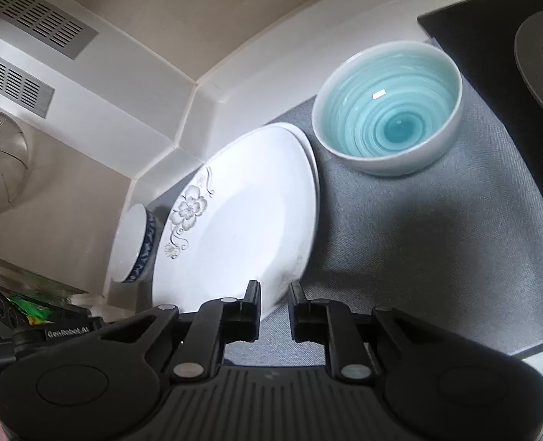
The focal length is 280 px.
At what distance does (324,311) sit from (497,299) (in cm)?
11.4

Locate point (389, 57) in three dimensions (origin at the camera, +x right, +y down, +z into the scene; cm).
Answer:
(9.7, -13.5, 19.6)

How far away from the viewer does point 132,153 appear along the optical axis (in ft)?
1.389

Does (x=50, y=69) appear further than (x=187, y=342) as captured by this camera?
Yes

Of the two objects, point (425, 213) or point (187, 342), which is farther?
point (425, 213)

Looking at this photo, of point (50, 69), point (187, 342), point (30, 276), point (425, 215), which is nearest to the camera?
point (187, 342)

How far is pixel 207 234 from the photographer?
0.291 meters

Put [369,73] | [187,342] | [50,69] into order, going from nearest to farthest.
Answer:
[187,342] < [369,73] < [50,69]

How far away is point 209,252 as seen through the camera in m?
0.272

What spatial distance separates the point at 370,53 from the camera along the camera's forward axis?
20.1cm

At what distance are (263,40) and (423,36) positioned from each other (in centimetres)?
23.7

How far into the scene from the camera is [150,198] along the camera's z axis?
49.3 centimetres

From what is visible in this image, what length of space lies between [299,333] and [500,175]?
16.3 cm

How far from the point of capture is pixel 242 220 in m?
0.263

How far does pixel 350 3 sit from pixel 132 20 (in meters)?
0.330

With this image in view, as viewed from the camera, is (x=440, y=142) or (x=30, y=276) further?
(x=30, y=276)

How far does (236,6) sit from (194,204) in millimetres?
293

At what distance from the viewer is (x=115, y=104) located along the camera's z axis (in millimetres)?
337

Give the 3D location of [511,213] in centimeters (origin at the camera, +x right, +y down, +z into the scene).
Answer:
(14.7, -0.4, 13.0)

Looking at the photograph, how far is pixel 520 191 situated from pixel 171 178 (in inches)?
18.13

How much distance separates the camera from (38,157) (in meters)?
0.345

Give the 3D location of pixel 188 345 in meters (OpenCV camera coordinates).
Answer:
(-0.021, 0.032, 0.067)

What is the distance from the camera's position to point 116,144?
1.323 feet
